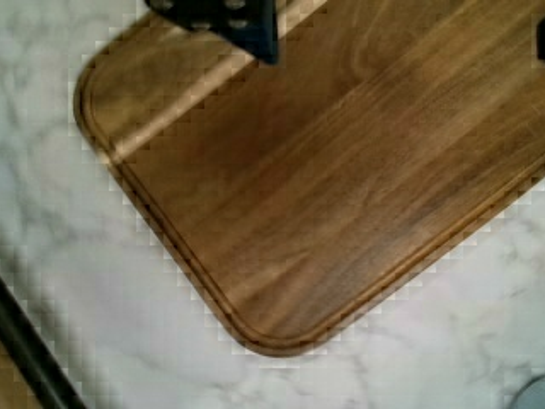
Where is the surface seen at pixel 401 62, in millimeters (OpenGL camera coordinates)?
(107, 118, -430)

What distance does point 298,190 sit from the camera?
42.9 centimetres

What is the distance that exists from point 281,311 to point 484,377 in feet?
0.555

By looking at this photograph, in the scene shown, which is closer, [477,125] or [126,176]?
[477,125]

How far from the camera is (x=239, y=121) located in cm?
44.1

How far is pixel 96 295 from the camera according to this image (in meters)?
0.450

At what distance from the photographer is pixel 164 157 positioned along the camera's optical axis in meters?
0.446

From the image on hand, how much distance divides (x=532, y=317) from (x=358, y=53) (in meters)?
0.257

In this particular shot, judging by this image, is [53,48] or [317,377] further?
[53,48]

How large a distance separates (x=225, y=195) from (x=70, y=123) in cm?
15.3

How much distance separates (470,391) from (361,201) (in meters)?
0.173

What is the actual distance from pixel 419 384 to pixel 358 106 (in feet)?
0.753

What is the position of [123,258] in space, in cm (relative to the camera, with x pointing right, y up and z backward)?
(-12.5, -4.5, -45.0)

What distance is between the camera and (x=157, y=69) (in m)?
0.458

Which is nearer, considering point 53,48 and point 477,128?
point 477,128

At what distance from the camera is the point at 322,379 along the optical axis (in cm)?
42.4

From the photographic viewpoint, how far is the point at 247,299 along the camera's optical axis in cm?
42.3

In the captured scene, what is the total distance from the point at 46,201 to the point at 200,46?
0.612 feet

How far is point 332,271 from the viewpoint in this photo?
1.375 feet

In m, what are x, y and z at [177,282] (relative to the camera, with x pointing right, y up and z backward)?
(-0.078, -0.064, -0.443)

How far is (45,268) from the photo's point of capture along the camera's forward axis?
45.7 centimetres
